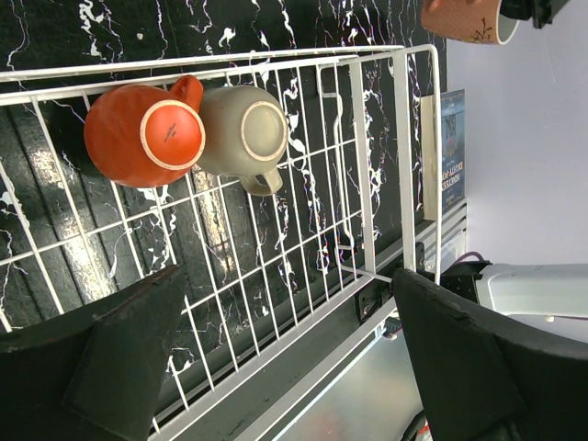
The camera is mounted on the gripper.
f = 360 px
> Is the horizontal gap from the mug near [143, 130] to the left edge bigger than half the image width?
Options: yes | no
no
> To reach the mug from the image centre, should the gripper move towards or away from the image's left edge?
Options: away from | towards
towards
